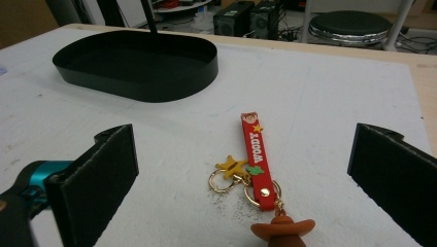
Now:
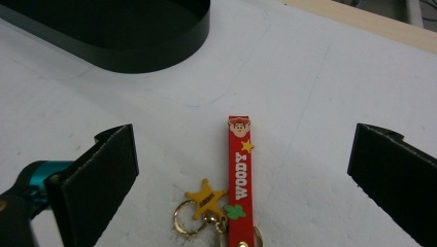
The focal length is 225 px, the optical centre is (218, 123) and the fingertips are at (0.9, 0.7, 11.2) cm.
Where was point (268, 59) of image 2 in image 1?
[265, 80]
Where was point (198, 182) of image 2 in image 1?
[224, 158]
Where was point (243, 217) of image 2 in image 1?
[262, 173]
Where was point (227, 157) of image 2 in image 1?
[243, 139]
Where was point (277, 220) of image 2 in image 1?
[290, 175]
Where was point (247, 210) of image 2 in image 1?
[265, 168]
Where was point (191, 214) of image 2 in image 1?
[222, 177]
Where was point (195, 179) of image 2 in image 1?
[221, 157]
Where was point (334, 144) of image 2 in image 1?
[326, 124]
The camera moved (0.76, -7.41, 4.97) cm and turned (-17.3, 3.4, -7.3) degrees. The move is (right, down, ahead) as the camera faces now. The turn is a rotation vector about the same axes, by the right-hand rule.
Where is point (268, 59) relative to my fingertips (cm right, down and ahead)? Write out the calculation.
In image 1: (265, 80)
Lens distortion: small
Without the rotation = (265, 80) rotated by (17.3, -3.4, 7.3) degrees = (266, 10)
Parallax in y = 10 − 59 = -49 px
Pixels from centre = 10 − 123 = -113 px
Depth = (focal length × move down − pixels from centre × move ahead) / parallax = (225 × (-7.41) − (-113) × 4.97) / (-49) = (-1667.25 − (-561.61)) / (-49) = -1105.64 / (-49) = 22.6 cm
Right of the camera = (x − centre x) × depth / focal length = (268 − 218) × 22.6 / 225 = 5.0 cm
Down from the camera = (y − centre y) × depth / focal length = (59 − 123) × 22.6 / 225 = -6.4 cm
Offset = (right, down, depth) − fingertips = (5.0, -6.4, 22.6) − (0.9, 0.7, 11.2) = (4.1, -7.1, 11.4) cm
If I closed now, would that point be between the fingertips? no
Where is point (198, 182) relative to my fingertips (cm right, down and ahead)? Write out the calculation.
In image 1: (224, 158)
Lens distortion: small
Without the rotation = (224, 158) rotated by (17.3, -3.4, 7.3) degrees = (210, 89)
Parallax in y = 89 − 182 = -93 px
Pixels from centre = 89 − 123 = -34 px
Depth = (focal length × move down − pixels from centre × move ahead) / parallax = (225 × (-7.41) − (-34) × 4.97) / (-93) = (-1667.25 − (-168.98)) / (-93) = -1498.27 / (-93) = 16.1 cm
Right of the camera = (x − centre x) × depth / focal length = (198 − 218) × 16.1 / 225 = -1.4 cm
Down from the camera = (y − centre y) × depth / focal length = (182 − 123) × 16.1 / 225 = 4.2 cm
Offset = (right, down, depth) − fingertips = (-1.4, 4.2, 16.1) − (0.9, 0.7, 11.2) = (-2.3, 3.5, 4.9) cm
If I closed now, would that point be between the fingertips? no
